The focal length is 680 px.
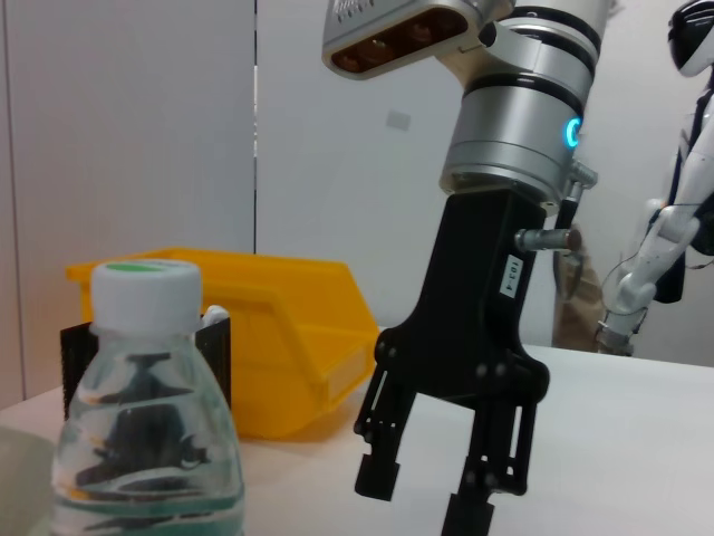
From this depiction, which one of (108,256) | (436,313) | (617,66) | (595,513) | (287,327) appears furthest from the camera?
(617,66)

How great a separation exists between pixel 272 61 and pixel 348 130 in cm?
13.8

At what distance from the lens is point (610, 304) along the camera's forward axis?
198.5cm

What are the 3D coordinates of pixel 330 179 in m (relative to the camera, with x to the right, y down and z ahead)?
(-0.025, -0.122, 0.899)

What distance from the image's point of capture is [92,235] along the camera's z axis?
64.7cm

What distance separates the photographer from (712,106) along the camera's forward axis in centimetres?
176.3

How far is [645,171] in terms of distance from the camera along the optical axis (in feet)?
7.825

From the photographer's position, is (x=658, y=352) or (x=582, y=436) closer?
(x=582, y=436)

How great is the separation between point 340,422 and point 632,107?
7.121 feet

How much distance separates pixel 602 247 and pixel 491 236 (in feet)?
7.664

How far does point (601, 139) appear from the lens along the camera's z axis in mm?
2420

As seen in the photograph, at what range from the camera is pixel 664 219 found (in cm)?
181.6

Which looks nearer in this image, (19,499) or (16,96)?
(19,499)

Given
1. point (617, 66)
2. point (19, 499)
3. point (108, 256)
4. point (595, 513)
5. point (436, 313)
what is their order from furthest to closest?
point (617, 66), point (108, 256), point (595, 513), point (19, 499), point (436, 313)

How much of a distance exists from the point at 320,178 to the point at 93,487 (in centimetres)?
73.3

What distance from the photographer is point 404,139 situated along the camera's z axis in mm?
859

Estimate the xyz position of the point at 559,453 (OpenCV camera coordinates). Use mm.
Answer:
(156, 136, 510)

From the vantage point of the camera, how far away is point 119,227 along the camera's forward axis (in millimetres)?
682

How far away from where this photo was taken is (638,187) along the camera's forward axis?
2.402 metres

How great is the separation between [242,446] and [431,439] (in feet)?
0.474

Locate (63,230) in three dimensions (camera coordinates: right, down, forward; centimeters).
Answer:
(-25.6, -3.6, 61.2)

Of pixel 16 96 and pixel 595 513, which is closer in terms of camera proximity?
pixel 595 513

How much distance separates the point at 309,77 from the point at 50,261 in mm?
430
